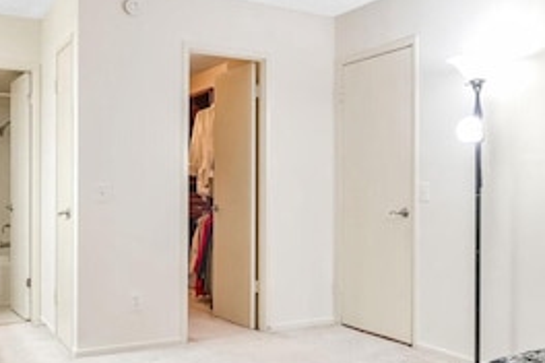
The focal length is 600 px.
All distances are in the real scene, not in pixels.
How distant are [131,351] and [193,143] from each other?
2637 millimetres

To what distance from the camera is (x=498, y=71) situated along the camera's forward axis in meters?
3.53

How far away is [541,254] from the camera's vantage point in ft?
10.7

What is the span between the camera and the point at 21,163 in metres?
5.17

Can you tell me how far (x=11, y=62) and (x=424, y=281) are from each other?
360 centimetres

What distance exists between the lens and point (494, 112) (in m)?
3.57

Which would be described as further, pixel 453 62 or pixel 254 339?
pixel 254 339

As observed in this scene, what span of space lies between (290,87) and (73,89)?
63.7 inches

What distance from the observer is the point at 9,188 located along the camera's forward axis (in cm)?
628

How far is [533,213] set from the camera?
10.9ft

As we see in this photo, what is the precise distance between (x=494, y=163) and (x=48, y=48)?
11.2ft

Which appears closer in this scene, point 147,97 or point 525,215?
point 525,215

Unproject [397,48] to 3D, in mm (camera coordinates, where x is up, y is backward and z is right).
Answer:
(931, -4235, 874)

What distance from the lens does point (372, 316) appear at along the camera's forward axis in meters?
4.42

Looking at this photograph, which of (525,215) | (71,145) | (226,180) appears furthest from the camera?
(226,180)

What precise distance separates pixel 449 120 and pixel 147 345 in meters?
2.49

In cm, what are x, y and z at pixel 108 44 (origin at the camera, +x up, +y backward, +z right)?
(89, -391, -107)

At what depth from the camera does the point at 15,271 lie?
17.5 feet

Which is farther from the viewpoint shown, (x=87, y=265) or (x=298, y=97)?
(x=298, y=97)

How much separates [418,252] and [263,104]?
1587mm

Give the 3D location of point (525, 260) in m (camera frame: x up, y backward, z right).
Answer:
(-0.44, -3.35, 1.41)

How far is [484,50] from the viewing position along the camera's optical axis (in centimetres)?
361

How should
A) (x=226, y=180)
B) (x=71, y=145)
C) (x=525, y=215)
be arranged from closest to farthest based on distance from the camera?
(x=525, y=215) < (x=71, y=145) < (x=226, y=180)
